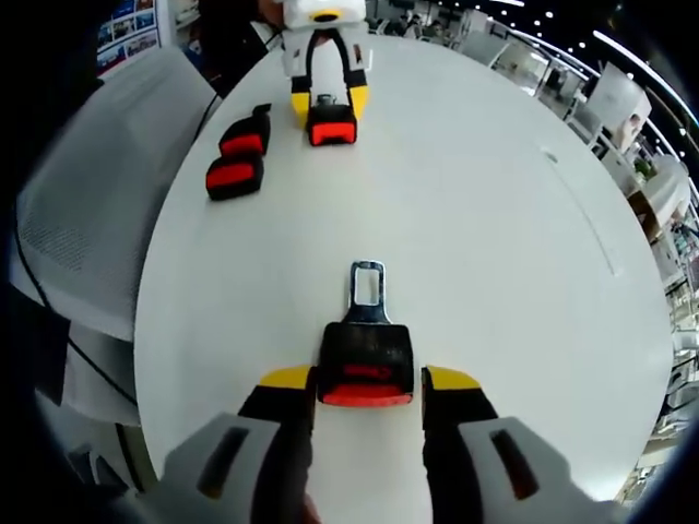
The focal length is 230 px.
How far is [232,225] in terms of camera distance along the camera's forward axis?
0.556 feet

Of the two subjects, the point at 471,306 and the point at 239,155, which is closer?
the point at 471,306

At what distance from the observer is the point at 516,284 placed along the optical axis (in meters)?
0.162

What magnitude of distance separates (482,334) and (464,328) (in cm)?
1.6

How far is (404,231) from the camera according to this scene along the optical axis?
0.176 meters

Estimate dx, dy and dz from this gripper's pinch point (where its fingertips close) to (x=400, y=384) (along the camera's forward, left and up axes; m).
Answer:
(-0.024, -0.017, 0.003)

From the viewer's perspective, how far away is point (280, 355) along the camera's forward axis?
129 mm

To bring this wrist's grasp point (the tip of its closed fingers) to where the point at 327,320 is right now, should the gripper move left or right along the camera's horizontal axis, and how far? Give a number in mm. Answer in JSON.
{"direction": "left", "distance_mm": 23}

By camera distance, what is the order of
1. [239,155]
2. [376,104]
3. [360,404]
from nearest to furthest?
[360,404]
[239,155]
[376,104]

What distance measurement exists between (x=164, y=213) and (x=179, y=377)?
0.166 metres

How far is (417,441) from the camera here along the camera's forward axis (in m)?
0.108

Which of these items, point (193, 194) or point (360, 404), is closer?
point (360, 404)

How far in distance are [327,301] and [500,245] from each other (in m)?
0.158

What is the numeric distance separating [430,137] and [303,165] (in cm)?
16.5

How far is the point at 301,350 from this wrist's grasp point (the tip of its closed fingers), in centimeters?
4.0

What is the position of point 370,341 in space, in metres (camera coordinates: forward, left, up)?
(0.117, -0.007, -0.040)

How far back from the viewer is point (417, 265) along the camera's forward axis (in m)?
0.163

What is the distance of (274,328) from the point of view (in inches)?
5.38

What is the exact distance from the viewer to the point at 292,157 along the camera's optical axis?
0.211 m

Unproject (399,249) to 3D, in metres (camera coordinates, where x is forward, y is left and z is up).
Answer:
(0.168, -0.031, 0.012)

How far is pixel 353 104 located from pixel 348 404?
0.274 metres

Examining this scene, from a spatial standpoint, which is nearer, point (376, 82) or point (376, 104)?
point (376, 104)

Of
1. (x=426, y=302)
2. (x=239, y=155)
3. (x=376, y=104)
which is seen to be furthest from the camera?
(x=376, y=104)

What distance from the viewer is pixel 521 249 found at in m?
0.179

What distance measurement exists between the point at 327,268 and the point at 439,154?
18.8 cm

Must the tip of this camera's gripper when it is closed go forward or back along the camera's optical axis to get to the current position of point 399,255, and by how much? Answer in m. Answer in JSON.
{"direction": "forward", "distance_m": 0.040}

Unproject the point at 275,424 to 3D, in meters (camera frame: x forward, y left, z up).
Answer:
(0.059, 0.027, -0.052)
